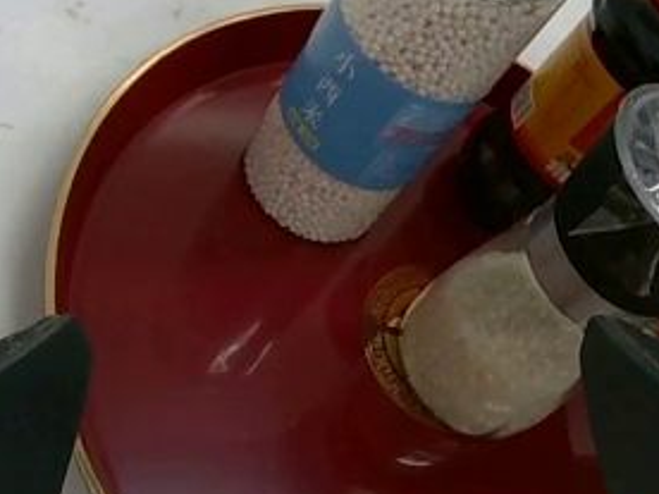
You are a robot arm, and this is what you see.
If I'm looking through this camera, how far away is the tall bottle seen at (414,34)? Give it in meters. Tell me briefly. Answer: The distance from the camera to the tall bottle seen at (414,34) is 0.268 m.
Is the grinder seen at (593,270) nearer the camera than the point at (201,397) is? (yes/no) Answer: yes
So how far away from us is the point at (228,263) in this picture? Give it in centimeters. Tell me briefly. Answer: The point at (228,263) sits 33.3 cm from the camera.
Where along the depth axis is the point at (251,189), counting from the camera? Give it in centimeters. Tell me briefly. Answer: From the viewpoint of this photo, the point at (251,189) is 35.4 cm away.
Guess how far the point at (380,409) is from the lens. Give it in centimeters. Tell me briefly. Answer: Seen from the camera, the point at (380,409) lies at a depth of 32.9 cm.
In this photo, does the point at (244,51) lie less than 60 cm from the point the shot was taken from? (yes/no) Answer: yes
